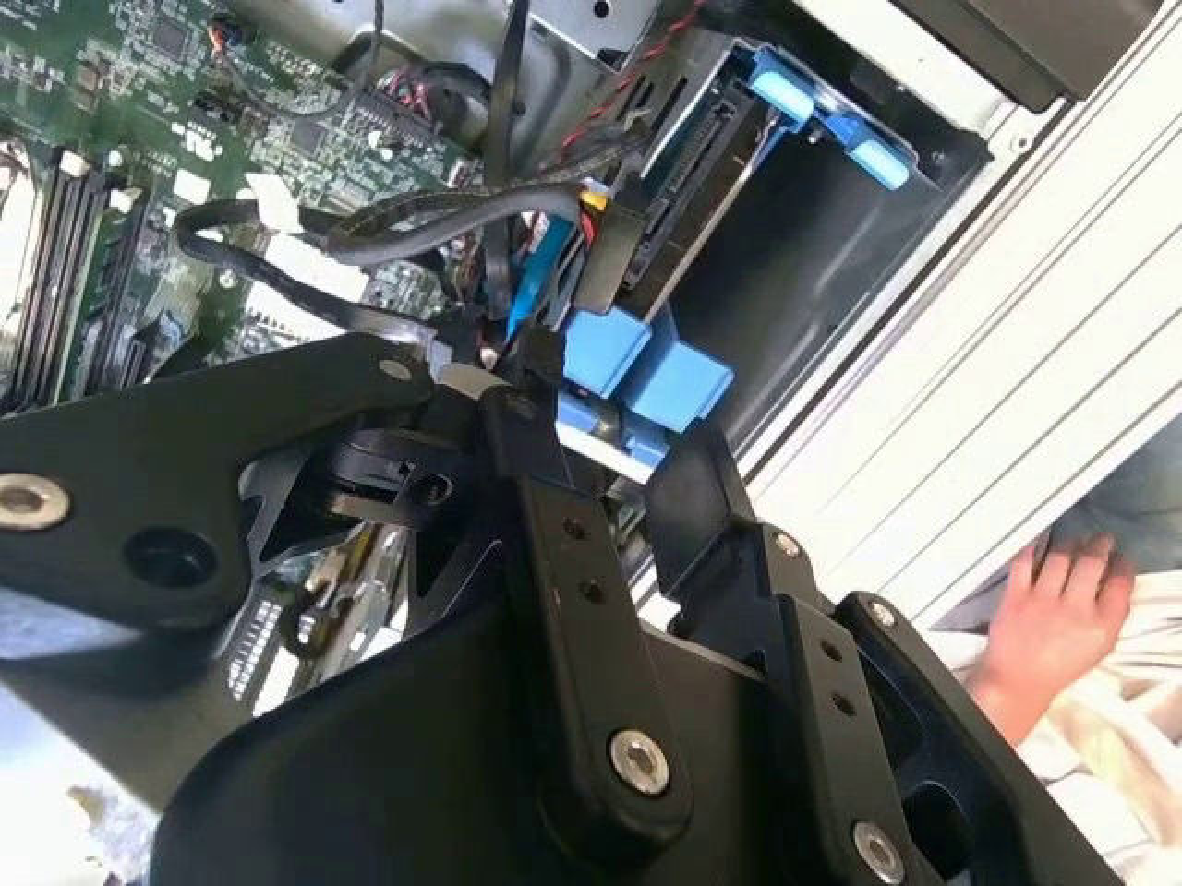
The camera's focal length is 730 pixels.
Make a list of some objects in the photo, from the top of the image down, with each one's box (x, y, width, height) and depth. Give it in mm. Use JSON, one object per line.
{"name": "green circuit board", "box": [0, 0, 476, 399], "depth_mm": 295}
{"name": "black cable", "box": [214, 0, 170, 122], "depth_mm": 287}
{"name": "black cable", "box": [484, 0, 46, 319], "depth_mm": 224}
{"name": "blue plastic drive bracket", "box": [748, 48, 68, 87], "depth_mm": 173}
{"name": "black cable", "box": [404, 63, 87, 46], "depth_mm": 288}
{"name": "blue plastic drive bracket", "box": [824, 114, 87, 76], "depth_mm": 181}
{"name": "black cable", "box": [327, 185, 253, 81], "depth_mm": 141}
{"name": "black cable", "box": [174, 201, 253, 140], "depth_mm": 204}
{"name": "black cable", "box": [299, 207, 161, 94], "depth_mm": 216}
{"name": "blue plastic drive bracket", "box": [563, 306, 89, 93], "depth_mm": 213}
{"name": "blue plastic drive bracket", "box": [621, 306, 112, 128], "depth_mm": 220}

